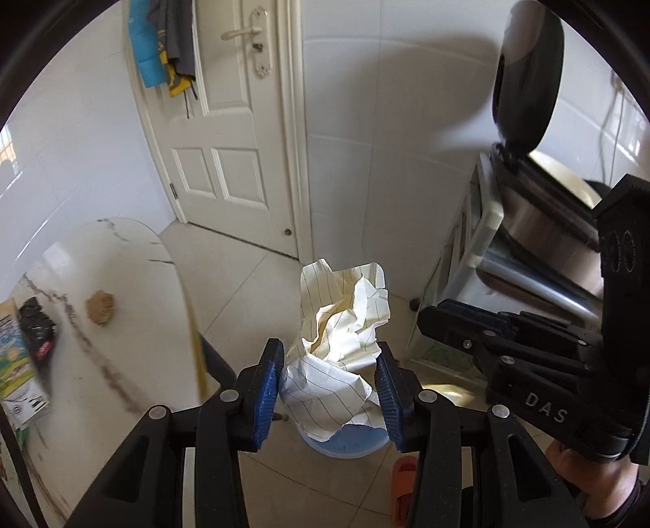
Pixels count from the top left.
**Question:** What distance is the spot at 395,468 from the camera at, in mm?
**Answer:** 626 millimetres

**Question:** How far into the scene is the spot at 347,483, counting from the camera, in mm?
**Answer:** 601 millimetres

**Question:** Find the depth of the spot at 321,353. Use mm.
**Answer:** 100 millimetres

**Question:** How far does the spot at 137,242 lie from the point of view of this shot, in mm?
**Answer:** 219 millimetres

**Question:** I'm trying to tell which is farther from the camera, the spot at 250,383 or the spot at 270,141.
**Answer:** The spot at 270,141

**Question:** Find out if the spot at 435,342 is farther than 300 millimetres from the camera
Return a boolean.
**Answer:** True

